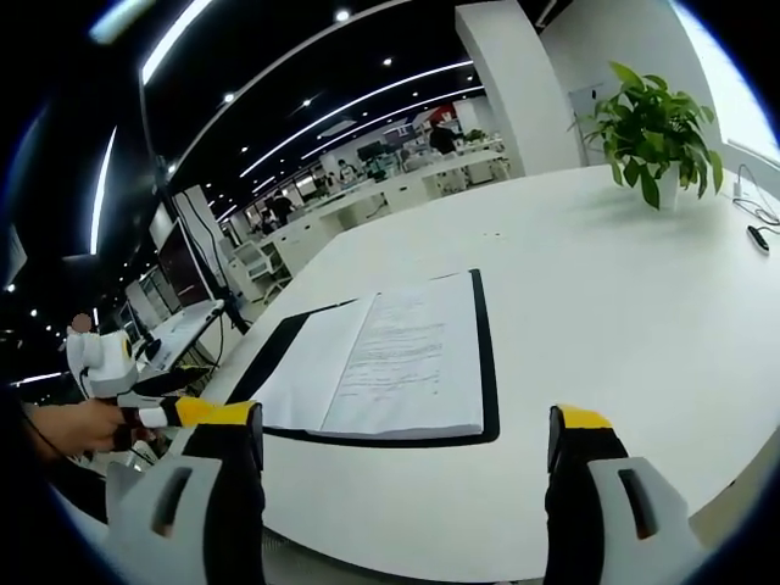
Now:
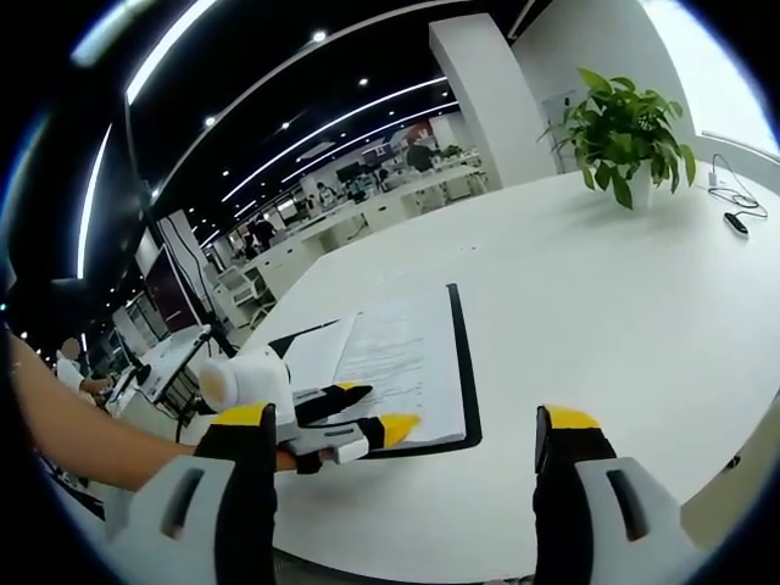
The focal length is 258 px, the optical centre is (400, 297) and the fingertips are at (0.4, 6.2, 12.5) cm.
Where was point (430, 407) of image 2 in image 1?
[447, 396]
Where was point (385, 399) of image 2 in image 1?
[401, 384]
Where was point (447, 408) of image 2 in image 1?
[465, 399]
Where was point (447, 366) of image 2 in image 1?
[467, 354]
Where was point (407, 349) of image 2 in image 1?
[427, 333]
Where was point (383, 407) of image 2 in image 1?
[399, 393]
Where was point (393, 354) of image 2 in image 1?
[411, 337]
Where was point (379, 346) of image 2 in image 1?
[397, 328]
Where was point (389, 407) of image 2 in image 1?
[405, 394]
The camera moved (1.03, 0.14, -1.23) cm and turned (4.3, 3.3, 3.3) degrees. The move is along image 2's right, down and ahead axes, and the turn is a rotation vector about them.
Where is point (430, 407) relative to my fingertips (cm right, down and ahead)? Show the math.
In image 1: (447, 396)
Lens distortion: too large to triangulate
Estimated depth ~ 25.5 cm
Right of the camera ~ 3.2 cm
Down from the camera ~ 11.6 cm
Offset = (right, down, depth) - fingertips = (3.2, 11.6, 25.5) - (0.4, 6.2, 12.5) = (2.8, 5.4, 13.0) cm
If I closed now, would that point be between the fingertips? no
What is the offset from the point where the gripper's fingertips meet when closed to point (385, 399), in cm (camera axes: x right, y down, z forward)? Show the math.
In image 1: (401, 384)
Lens distortion: small
With the camera's turn undone = (401, 384) rotated by (-4.3, -3.3, -3.3) degrees = (392, 406)
Parallax in x = 392 - 385 = 7 px, too small to triangulate
Estimated depth ~ 29.1 cm
Right of the camera ~ -1.7 cm
Down from the camera ~ 12.1 cm
Offset = (right, down, depth) - fingertips = (-1.7, 12.1, 29.1) - (0.4, 6.2, 12.5) = (-2.1, 5.9, 16.6) cm
If I closed now, would that point be between the fingertips? no
